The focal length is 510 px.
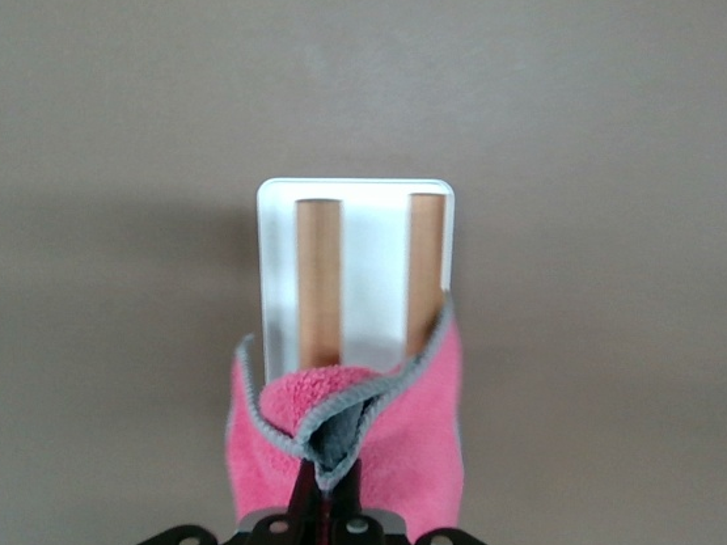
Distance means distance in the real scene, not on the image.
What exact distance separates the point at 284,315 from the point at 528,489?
202 millimetres

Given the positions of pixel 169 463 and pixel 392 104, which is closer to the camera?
pixel 392 104

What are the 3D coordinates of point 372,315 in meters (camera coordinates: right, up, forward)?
(0.005, -0.025, 0.293)

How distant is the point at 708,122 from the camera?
11.15 inches

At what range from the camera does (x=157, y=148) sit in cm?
26.7

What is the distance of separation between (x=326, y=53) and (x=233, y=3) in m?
0.05

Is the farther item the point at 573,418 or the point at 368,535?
the point at 573,418

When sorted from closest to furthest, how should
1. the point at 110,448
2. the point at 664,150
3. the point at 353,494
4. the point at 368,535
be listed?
the point at 368,535 → the point at 353,494 → the point at 664,150 → the point at 110,448

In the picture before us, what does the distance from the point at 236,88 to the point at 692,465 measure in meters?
0.37

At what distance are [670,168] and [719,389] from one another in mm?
151

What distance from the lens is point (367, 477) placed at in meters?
0.17

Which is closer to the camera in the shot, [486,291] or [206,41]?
[206,41]

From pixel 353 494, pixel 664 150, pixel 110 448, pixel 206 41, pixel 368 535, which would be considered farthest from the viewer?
pixel 110 448

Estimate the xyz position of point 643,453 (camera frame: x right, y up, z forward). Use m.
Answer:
(0.187, -0.121, 0.332)

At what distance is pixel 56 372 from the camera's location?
292 millimetres

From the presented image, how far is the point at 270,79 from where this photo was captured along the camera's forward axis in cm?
26.3

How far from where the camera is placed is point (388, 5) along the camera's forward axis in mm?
259

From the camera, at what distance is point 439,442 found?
18.6 cm

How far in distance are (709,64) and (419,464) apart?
264mm

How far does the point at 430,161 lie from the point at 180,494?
0.841 ft

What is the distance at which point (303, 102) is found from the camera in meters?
0.27

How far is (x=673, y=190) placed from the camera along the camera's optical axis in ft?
0.95

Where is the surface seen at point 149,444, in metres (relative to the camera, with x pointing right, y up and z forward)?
(-0.132, -0.106, 0.307)
